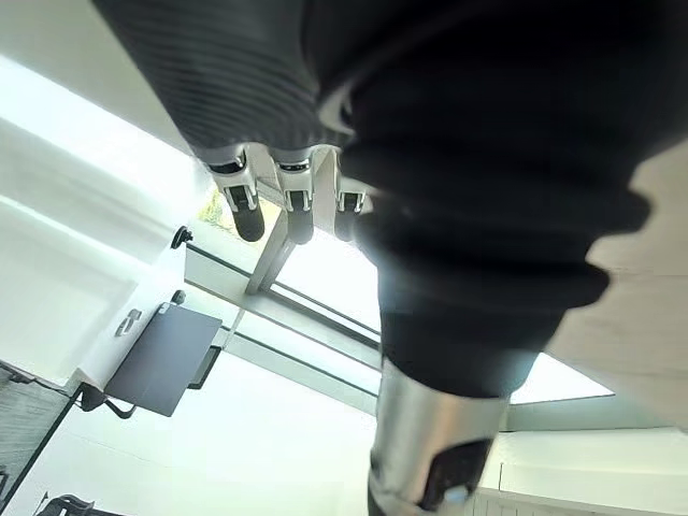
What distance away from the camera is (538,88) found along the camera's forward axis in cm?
4.0

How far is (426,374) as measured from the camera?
0.059 meters

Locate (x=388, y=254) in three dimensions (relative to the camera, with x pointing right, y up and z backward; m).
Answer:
(0.006, 0.002, -0.055)

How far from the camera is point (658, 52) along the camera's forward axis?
38mm

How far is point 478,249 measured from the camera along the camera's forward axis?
49mm

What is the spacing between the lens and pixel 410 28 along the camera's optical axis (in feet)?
0.134

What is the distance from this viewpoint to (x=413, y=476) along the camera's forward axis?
0.065 m

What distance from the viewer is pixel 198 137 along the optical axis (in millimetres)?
69

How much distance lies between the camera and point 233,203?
0.134 metres

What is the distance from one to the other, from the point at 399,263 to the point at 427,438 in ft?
0.115

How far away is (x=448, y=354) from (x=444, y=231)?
22mm

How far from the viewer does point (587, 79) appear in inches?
1.57

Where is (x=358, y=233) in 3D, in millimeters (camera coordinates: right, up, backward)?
(1, 6, -61)

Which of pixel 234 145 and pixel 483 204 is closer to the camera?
pixel 483 204

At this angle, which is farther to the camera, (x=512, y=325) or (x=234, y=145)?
(x=234, y=145)

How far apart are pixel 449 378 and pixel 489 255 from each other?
24 mm

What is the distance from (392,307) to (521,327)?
21 millimetres

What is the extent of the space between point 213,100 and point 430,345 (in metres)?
0.059

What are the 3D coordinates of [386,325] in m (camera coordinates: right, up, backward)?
(0.006, -0.011, -0.062)

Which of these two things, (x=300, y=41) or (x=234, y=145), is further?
(x=234, y=145)
